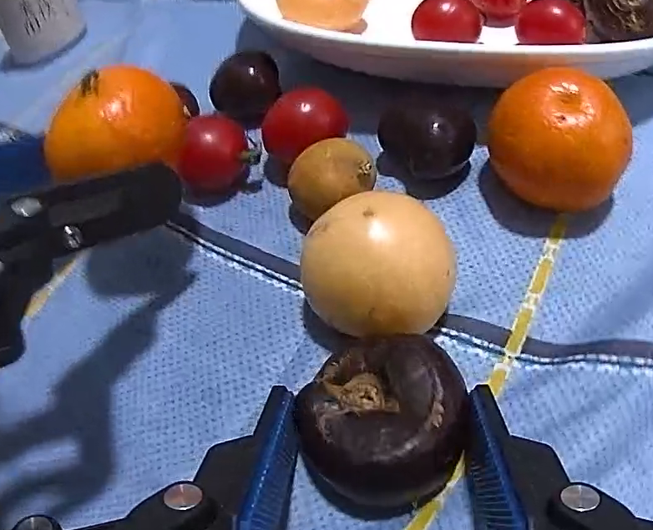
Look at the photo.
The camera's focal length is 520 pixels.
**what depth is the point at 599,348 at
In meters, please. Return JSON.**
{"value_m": 0.125}

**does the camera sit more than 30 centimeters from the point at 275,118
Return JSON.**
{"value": false}

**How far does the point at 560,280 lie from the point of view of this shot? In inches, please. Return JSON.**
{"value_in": 5.7}

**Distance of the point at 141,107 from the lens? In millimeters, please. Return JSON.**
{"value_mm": 132}

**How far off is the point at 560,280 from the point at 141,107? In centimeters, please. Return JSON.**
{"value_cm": 13.2}

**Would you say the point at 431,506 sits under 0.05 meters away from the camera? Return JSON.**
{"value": false}

